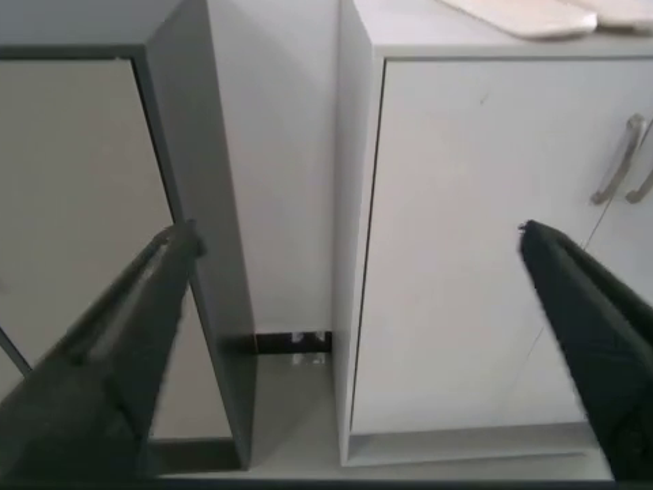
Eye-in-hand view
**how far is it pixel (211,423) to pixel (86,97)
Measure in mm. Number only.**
512

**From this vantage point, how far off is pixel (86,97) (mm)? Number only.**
332

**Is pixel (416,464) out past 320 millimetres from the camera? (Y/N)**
Y

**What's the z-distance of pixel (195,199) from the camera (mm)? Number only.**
458

